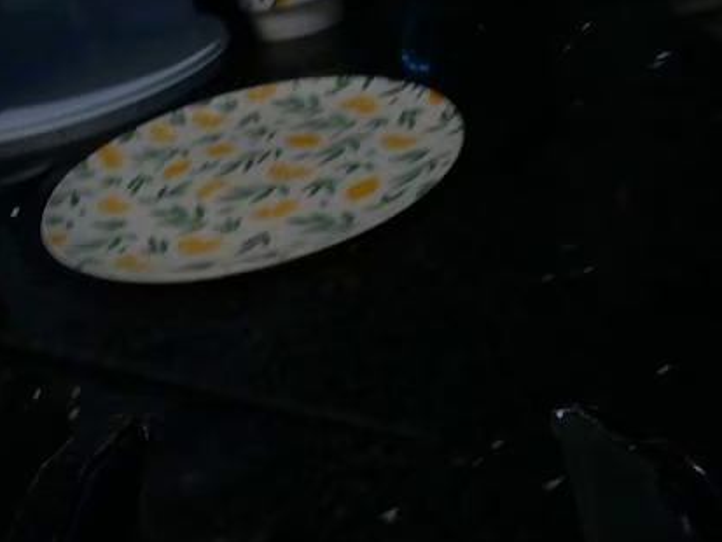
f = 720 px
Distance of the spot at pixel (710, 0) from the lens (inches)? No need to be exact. ~20 inches
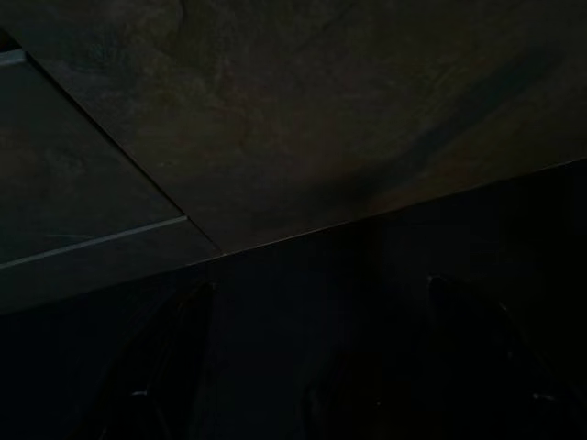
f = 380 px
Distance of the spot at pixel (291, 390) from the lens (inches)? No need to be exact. ~27 inches
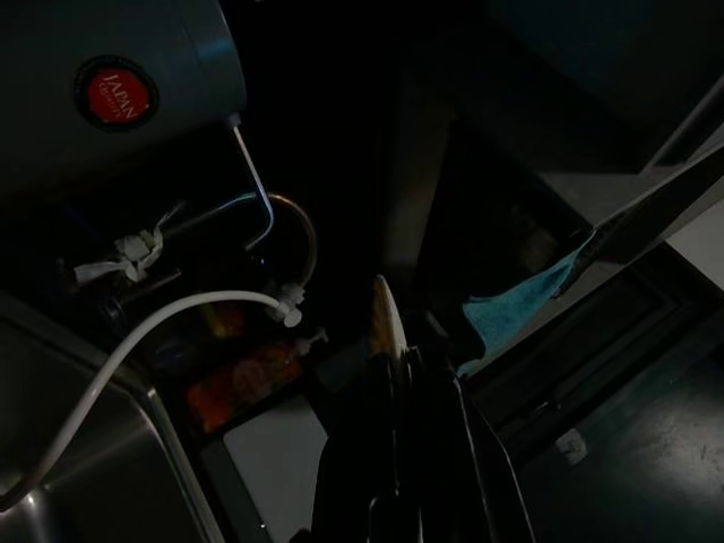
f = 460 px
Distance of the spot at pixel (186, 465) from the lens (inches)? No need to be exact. ~26 inches
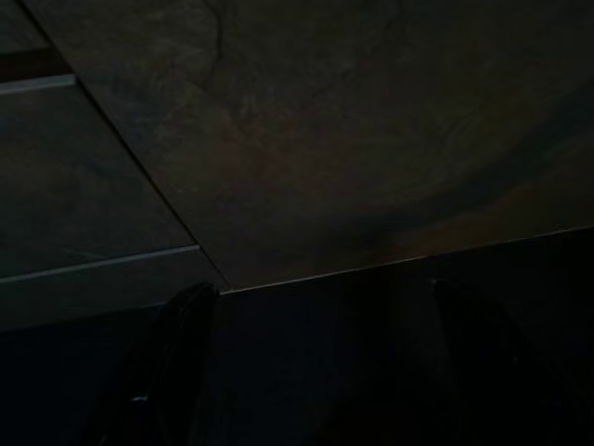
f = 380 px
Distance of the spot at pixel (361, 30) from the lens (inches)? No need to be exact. ~7 inches
